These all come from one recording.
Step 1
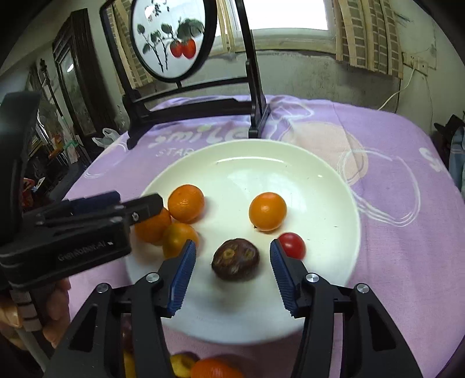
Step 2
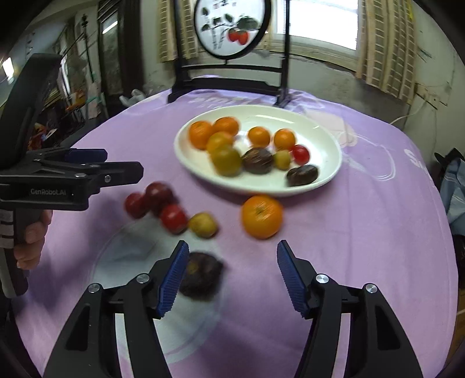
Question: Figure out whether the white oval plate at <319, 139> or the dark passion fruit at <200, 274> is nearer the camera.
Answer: the dark passion fruit

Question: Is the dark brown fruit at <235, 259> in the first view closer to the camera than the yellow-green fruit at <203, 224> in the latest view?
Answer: yes

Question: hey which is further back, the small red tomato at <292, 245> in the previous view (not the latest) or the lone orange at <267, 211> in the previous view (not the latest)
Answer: the lone orange

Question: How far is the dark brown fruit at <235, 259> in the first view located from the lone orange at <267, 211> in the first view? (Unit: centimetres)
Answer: 5.4 cm

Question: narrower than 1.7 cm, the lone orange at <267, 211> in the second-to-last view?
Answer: no

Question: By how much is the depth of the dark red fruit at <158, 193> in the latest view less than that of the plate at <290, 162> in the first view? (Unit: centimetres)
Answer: 4.7 cm

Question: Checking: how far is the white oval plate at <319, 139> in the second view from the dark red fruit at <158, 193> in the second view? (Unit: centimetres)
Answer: 26.9 cm

